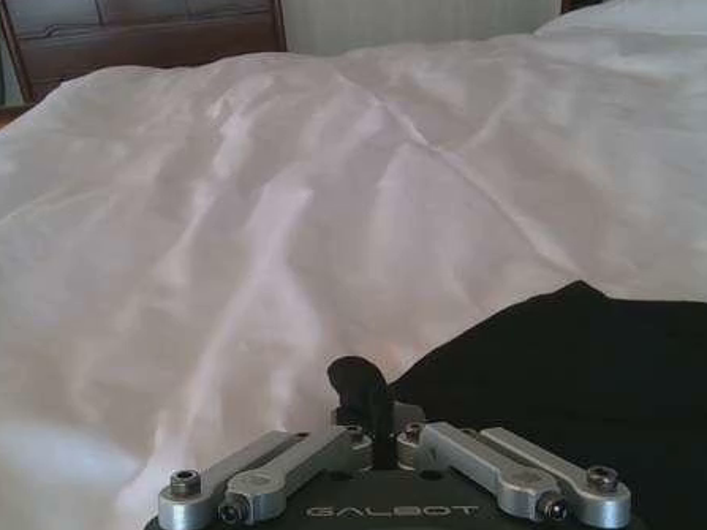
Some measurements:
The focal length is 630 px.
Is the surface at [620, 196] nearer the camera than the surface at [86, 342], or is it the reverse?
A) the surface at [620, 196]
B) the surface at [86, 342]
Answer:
B
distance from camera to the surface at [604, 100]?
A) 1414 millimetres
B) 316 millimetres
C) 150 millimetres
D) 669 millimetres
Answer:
D
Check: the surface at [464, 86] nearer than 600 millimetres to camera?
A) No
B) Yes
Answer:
A
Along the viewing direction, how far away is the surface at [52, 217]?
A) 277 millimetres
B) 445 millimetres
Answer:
B
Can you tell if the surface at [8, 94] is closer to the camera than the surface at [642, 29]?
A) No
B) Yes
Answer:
A
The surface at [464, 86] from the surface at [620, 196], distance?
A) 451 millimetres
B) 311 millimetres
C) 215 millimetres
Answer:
A
